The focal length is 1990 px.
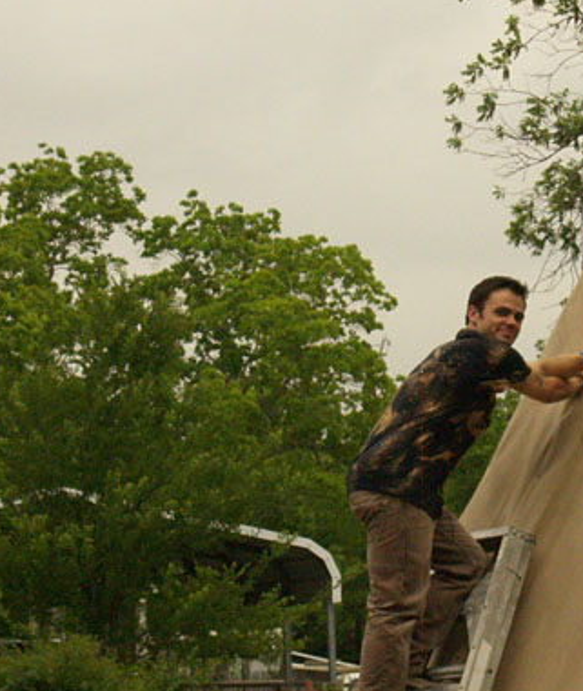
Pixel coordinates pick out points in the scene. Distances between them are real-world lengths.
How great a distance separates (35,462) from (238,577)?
260 cm

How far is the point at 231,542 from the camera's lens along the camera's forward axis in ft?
69.2

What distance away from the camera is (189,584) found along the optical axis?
60.9 feet

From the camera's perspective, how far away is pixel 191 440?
19.2 metres

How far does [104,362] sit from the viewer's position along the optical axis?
19.1m

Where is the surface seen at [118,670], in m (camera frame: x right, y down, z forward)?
(-1.45, 2.73, 16.78)

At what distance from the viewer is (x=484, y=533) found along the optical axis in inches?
261

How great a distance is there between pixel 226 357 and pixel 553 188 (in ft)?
62.1

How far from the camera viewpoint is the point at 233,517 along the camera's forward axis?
1897 cm

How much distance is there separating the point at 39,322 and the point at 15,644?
38.4 feet

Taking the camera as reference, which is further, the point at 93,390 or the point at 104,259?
the point at 104,259

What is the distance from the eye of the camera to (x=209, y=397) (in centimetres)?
2085

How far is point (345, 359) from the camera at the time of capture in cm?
3777

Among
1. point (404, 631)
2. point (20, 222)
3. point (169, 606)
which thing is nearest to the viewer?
point (404, 631)

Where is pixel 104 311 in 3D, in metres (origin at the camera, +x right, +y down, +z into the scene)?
(-1.78, -0.32, 19.20)

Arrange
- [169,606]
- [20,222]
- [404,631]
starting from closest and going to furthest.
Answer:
[404,631], [169,606], [20,222]

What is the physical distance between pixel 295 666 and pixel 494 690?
20.3m

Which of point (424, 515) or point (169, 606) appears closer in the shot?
point (424, 515)

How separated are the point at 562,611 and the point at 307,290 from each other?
32.7 metres

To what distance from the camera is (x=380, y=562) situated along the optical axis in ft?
20.7

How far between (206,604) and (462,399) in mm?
11917

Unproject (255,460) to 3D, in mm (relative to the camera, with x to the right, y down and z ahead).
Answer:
(-418, 1339, 23091)

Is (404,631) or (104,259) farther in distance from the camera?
(104,259)
